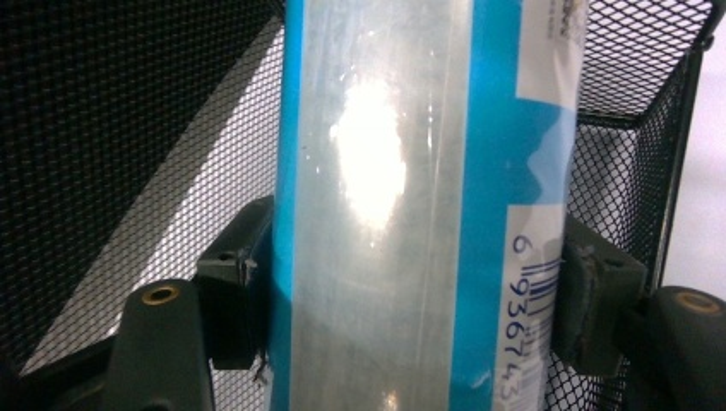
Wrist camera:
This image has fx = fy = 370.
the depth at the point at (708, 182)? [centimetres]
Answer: 15.4 cm
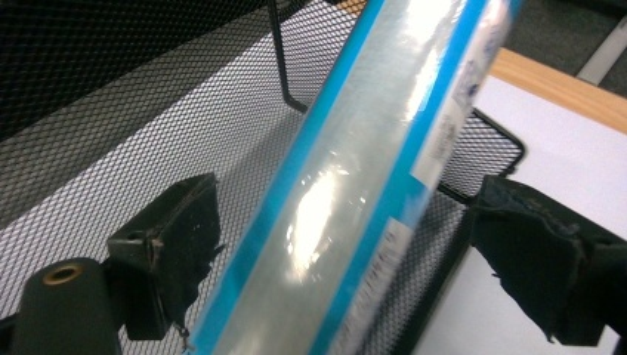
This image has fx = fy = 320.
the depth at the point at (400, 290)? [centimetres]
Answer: 19.6 cm
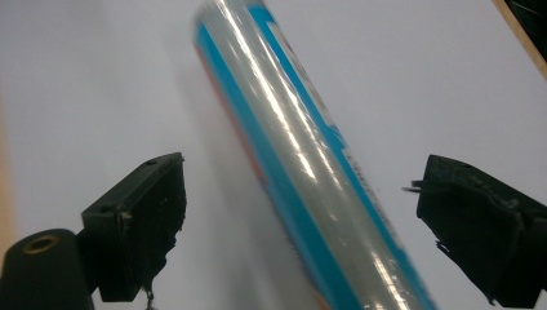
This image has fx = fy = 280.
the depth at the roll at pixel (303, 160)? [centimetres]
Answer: 15.1 cm
